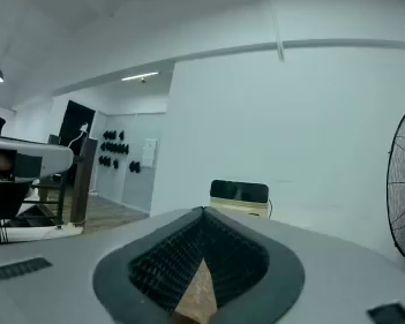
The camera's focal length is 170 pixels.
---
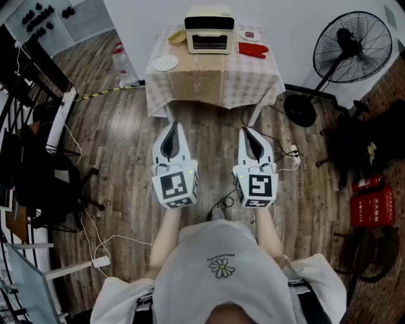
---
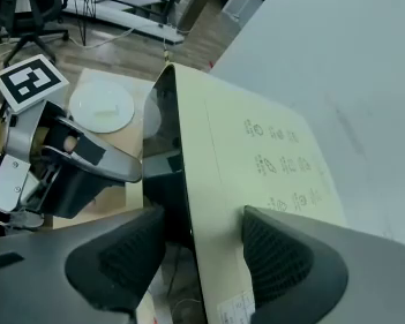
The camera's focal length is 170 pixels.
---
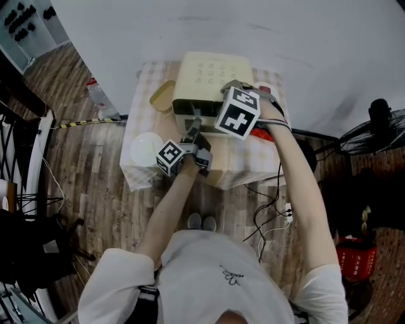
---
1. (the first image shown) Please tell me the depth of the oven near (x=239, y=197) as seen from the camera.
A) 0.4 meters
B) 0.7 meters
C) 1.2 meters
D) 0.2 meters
B
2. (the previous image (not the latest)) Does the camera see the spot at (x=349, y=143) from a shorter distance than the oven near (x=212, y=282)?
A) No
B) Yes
A
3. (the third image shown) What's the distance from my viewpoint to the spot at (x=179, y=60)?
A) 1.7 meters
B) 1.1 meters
A
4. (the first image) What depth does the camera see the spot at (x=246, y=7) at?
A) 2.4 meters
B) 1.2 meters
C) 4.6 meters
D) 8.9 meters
B
